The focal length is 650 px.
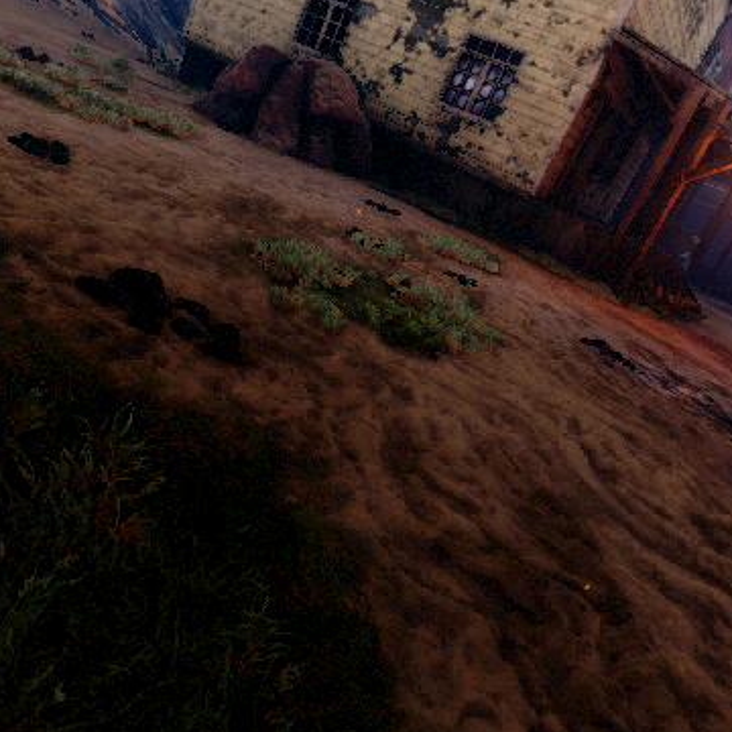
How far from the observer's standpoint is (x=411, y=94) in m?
13.7

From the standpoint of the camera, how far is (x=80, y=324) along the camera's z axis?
7.99ft

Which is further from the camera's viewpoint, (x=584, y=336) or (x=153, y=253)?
(x=584, y=336)

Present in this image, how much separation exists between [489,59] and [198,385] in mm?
12518

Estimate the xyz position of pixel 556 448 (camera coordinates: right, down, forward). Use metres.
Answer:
(1.00, 0.43, 3.58)

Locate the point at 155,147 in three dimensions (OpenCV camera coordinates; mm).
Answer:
(-2323, -2402, 6922)

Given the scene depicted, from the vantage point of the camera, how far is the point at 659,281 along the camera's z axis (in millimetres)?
15692

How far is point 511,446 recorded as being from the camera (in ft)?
10.9

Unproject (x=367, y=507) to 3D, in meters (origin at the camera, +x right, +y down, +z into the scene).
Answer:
(-0.01, 0.49, 2.29)

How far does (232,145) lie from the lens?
976cm

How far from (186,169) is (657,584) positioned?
5.67 meters

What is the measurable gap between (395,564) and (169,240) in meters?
2.85

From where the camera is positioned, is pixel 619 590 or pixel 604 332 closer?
pixel 619 590

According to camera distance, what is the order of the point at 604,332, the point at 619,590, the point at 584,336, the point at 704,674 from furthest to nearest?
the point at 604,332, the point at 584,336, the point at 619,590, the point at 704,674

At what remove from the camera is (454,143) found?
13.5 metres

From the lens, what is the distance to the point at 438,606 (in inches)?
76.4

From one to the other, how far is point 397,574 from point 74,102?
694 cm

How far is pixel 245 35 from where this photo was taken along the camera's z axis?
1540 centimetres

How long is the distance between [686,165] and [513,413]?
870cm

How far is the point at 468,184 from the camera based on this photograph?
534 inches

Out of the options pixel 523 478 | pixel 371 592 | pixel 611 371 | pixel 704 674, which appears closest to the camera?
pixel 371 592

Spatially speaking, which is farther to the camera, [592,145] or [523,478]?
[592,145]

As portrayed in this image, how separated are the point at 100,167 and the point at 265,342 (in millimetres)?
2936
